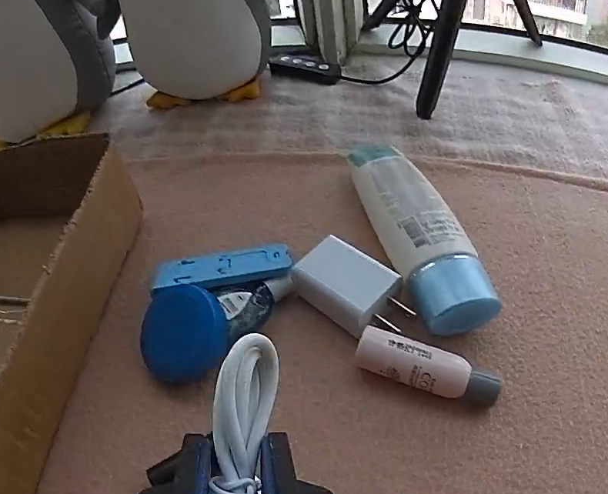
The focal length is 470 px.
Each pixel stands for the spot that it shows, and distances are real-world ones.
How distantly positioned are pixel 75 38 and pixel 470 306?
38.8 centimetres

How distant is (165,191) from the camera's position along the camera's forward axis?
327 millimetres

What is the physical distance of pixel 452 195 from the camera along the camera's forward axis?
30.1cm

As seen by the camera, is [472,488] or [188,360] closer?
[472,488]

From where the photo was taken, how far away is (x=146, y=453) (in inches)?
7.85

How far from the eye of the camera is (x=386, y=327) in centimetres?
22.6

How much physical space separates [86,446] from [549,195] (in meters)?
0.33

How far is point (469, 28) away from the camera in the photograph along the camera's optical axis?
17.30 inches

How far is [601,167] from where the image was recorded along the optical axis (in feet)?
1.06

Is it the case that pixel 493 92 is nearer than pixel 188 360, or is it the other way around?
pixel 188 360

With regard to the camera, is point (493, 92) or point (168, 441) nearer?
point (168, 441)

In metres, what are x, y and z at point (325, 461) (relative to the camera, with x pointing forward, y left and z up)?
(0.194, -0.012, -0.093)

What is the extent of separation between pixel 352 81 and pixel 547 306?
10.33 inches

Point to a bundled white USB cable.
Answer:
(246, 398)

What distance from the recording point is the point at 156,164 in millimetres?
350

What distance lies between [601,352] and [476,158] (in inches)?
6.46

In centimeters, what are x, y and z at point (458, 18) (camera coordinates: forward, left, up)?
(32.5, -12.3, 17.9)

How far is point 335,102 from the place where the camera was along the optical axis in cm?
39.0
